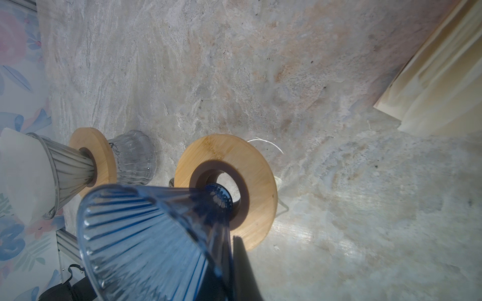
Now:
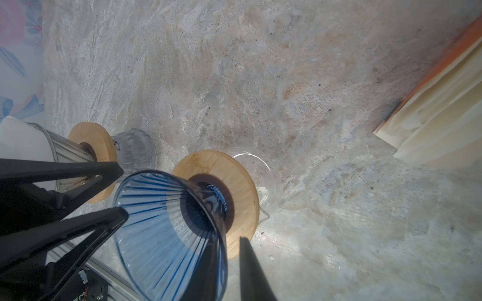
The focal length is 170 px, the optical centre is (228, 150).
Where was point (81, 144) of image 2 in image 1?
[80, 149]
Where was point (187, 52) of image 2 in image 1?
[175, 46]
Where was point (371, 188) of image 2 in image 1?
[376, 166]
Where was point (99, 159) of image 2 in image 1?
[97, 163]
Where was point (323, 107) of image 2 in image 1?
[318, 86]
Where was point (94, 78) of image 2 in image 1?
[92, 85]
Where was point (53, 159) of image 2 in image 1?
[50, 165]
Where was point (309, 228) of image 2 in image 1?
[313, 214]
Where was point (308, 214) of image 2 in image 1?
[311, 200]
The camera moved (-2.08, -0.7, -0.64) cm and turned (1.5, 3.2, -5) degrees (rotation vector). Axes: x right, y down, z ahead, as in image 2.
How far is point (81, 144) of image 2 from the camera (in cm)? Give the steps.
Same point in image 1: (80, 149)
Lens distortion: small
With the camera's turn undone = (80, 149) rotated by (-1.5, -3.2, 5) degrees = (63, 140)
Parallax in x = 63 - 81 = -18 px
Pixels from centre = 63 - 228 = -165 px
Depth = (focal length × move right - pixels from centre × move ahead) / parallax = (170 × (-2.08) - (-165) × (-0.64)) / (-18) = (-353.6 - 105.6) / (-18) = -459.2 / (-18) = 25.5 cm
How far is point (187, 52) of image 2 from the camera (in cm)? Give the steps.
Same point in image 1: (175, 46)
Lens distortion: small, but non-square pixels can throw off triangulation
Estimated depth ≈ 30.5 cm
